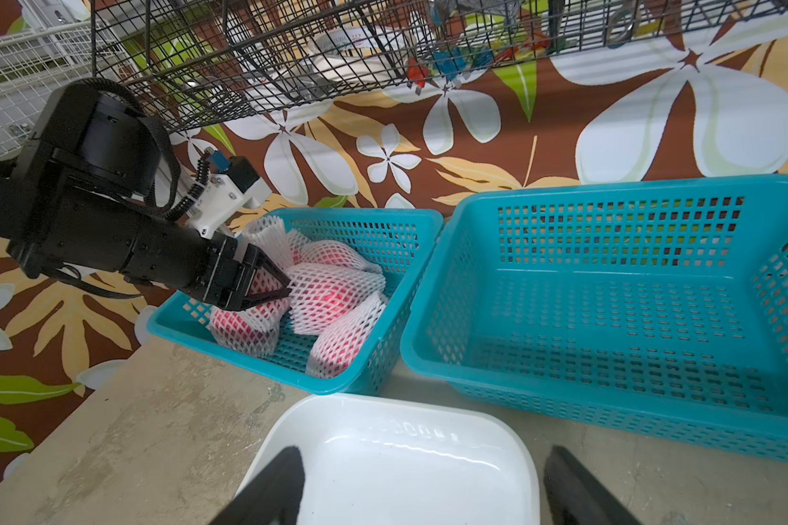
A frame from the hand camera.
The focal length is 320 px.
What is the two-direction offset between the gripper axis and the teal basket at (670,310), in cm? 27.4 right; 9.8 down
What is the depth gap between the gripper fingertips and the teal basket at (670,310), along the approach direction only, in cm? 24.7
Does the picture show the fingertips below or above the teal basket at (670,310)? below
